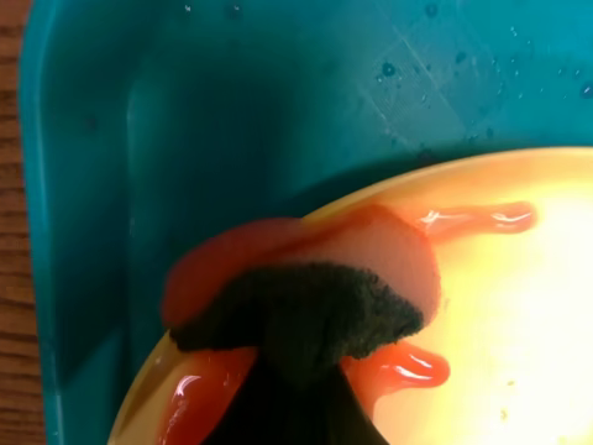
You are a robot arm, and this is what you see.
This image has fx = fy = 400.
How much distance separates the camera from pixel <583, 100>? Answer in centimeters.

8.8 centimeters

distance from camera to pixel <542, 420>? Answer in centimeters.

10.6 centimeters

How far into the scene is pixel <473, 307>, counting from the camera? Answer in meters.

0.098 meters

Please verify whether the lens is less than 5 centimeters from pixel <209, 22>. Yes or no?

no

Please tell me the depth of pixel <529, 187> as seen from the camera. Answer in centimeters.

8.9 centimeters

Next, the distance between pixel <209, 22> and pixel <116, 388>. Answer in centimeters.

8.9 centimeters

